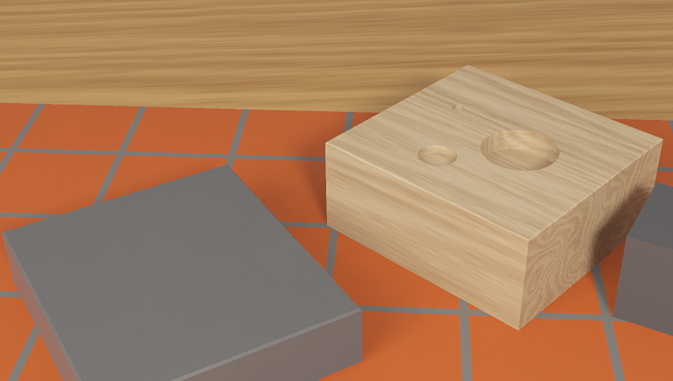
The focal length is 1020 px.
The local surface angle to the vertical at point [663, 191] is 90°.
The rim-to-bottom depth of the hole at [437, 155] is 3mm.
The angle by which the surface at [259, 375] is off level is 90°.
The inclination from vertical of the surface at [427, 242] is 0°.
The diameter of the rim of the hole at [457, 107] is 5mm.
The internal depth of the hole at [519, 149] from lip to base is 9mm.
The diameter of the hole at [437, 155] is 15mm.
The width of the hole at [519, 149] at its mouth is 30mm.
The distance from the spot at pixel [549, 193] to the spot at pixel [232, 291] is 117mm.
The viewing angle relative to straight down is 56°.
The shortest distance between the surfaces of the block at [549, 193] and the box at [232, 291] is 29mm.
